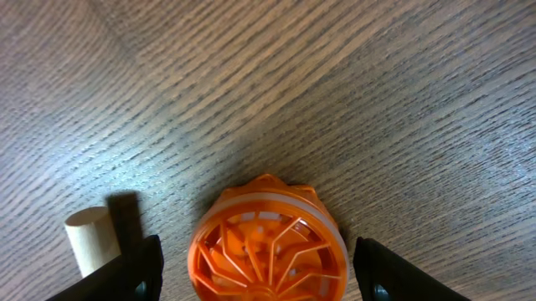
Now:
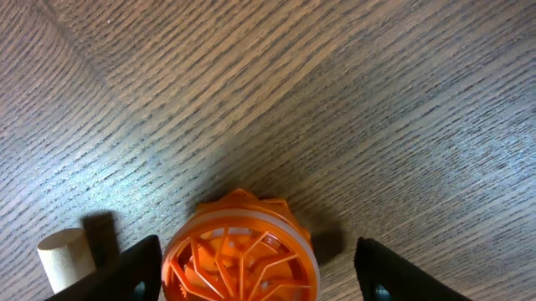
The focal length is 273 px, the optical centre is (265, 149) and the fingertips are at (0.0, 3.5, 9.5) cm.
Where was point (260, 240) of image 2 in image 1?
[291, 227]
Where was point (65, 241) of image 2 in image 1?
[91, 218]
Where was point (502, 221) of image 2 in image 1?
out of view
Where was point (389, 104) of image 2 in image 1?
[431, 93]
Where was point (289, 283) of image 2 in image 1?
[318, 272]
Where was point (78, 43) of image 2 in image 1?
[109, 18]
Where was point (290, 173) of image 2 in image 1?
[320, 160]
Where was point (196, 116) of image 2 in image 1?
[226, 98]
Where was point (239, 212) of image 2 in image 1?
[269, 196]
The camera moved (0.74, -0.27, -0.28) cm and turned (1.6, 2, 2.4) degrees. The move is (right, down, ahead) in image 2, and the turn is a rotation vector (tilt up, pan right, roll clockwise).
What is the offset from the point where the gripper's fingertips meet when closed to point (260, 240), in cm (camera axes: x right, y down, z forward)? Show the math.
Same point in image 1: (291, 227)
Lens distortion: small
Without the rotation = (291, 227) rotated by (-1.6, -2, -2.4) degrees = (285, 234)
Shift in x = 285 - 260 = 25 px
Pixels from centre = 285 - 265 = 20 px
Depth = (focal length × move right - pixels from centre × move ahead) / shift = (273 × 0.74 - 20 × (-0.28)) / 25 = (202.02 - (-5.6)) / 25 = 207.62 / 25 = 8.3 cm
Right of the camera = (x - centre x) × depth / focal length = (260 - 265) × 8.3 / 273 = -0.2 cm
Down from the camera = (y - centre y) × depth / focal length = (240 - 149) × 8.3 / 273 = 2.8 cm
Offset = (right, down, depth) - fingertips = (-0.2, 2.8, 8.3) - (0.0, 3.5, 9.5) = (-0.2, -0.7, -1.2) cm
If I closed now, would that point be between the fingertips? maybe
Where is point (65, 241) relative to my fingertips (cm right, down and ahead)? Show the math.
Same point in image 1: (91, 218)
Lens distortion: small
Without the rotation = (91, 218) rotated by (-1.6, -2, -2.4) degrees = (79, 236)
Shift in x = 79 - 65 = 14 px
Pixels from centre = 79 - 265 = -186 px
Depth = (focal length × move right - pixels from centre × move ahead) / shift = (273 × 0.74 - (-186) × (-0.28)) / 14 = (202.02 - 52.08) / 14 = 149.94 / 14 = 10.7 cm
Right of the camera ≈ -8.0 cm
Down from the camera ≈ 3.7 cm
Offset = (right, down, depth) - fingertips = (-8.0, 3.7, 10.7) - (0.0, 3.5, 9.5) = (-8.0, 0.2, 1.2) cm
If I closed now, would that point be between the fingertips? no
